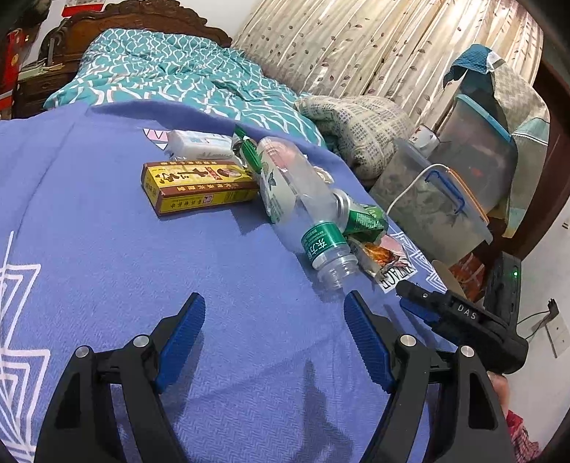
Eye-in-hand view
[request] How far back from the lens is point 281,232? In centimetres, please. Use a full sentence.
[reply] The estimated depth of point 281,232 from the camera is 24.2 centimetres.
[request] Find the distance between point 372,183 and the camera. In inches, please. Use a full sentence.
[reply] From the viewpoint of this photo, point 372,183 is 30.8 inches away.
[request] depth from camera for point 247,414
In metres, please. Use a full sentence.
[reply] Point 247,414 appears at a camera distance of 0.101 metres.
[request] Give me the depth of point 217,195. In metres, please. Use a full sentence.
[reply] In this image, the depth of point 217,195 is roughly 0.216 metres.
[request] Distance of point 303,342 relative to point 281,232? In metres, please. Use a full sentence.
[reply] A string stretched from point 281,232 to point 303,342 would measure 0.120 metres.
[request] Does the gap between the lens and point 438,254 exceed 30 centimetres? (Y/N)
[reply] Y
